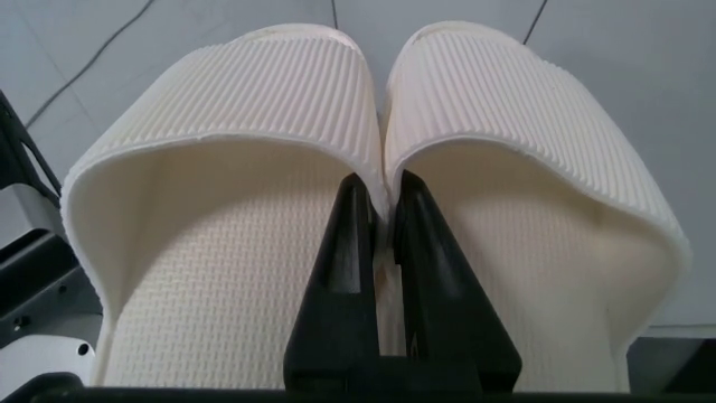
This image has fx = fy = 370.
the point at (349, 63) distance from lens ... 15.2 cm.
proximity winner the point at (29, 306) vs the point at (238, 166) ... The point at (238, 166).
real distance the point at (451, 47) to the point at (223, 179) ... 11.0 cm.
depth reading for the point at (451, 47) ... 15.5 cm.
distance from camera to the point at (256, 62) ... 14.1 cm.
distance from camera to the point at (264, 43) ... 16.0 cm.
